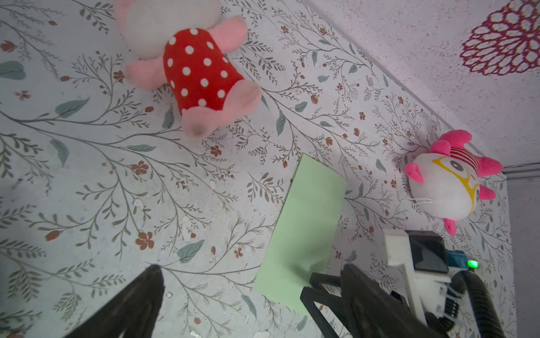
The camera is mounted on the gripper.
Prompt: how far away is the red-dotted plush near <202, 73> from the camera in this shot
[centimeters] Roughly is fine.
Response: Somewhere near 19 centimeters.

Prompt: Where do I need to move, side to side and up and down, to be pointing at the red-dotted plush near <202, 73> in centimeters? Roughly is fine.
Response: Move the gripper 5 centimeters left and 8 centimeters up.

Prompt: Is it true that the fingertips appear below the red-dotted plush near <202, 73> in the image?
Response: Yes.

